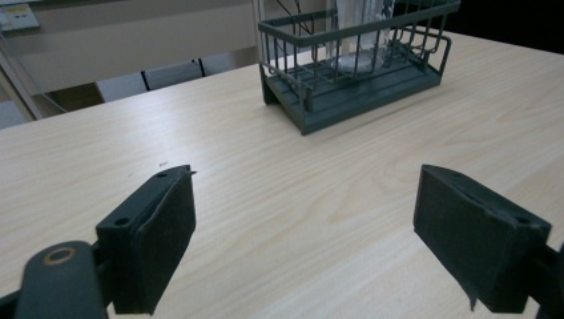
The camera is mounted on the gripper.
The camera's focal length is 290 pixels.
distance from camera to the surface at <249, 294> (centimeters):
18
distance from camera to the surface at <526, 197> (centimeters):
23
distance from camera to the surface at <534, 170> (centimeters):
26
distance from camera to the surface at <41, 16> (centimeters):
125
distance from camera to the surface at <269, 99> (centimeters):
38
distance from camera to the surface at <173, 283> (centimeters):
19
